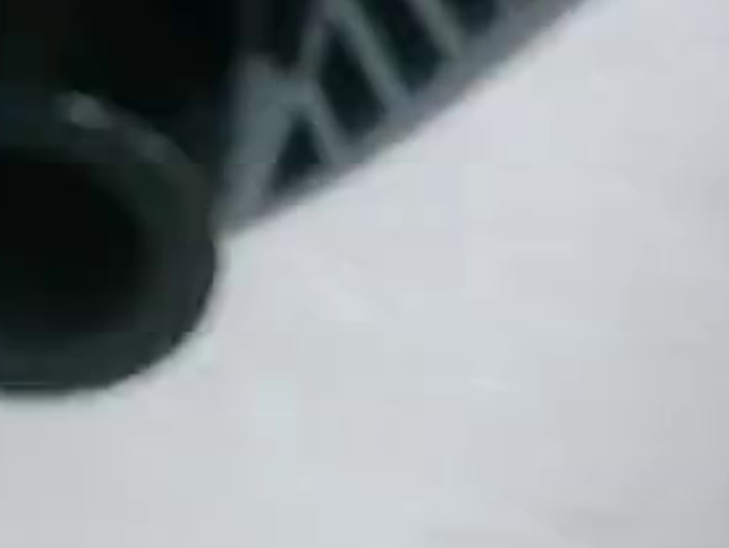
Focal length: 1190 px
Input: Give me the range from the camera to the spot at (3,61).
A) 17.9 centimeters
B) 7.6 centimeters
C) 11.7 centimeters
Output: B)
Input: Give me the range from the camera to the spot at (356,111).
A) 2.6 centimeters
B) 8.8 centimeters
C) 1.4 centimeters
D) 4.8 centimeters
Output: B)
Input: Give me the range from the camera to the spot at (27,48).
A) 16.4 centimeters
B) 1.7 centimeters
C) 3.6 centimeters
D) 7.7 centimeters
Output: D)
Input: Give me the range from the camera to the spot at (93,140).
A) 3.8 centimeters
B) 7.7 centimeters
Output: B)
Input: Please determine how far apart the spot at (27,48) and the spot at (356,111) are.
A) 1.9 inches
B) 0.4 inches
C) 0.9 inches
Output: C)
